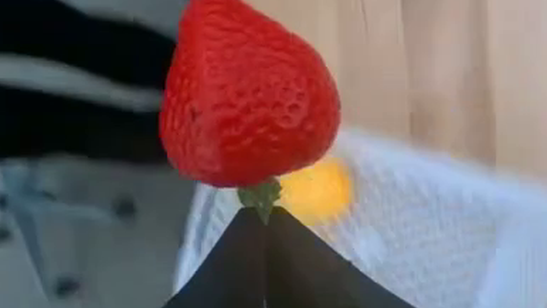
**Question:** How far off is the strawberry located at 247,90 from whoever took this picture (centimetres)?
**Answer:** around 8.4 centimeters

**Question:** Which of these is closer to the viewer: pixel 397,146 or pixel 116,216?
**Answer:** pixel 397,146

**Question:** how much farther is pixel 38,200 compared to pixel 500,117
(Unit: centimetres)
**Answer:** around 108.2 centimeters

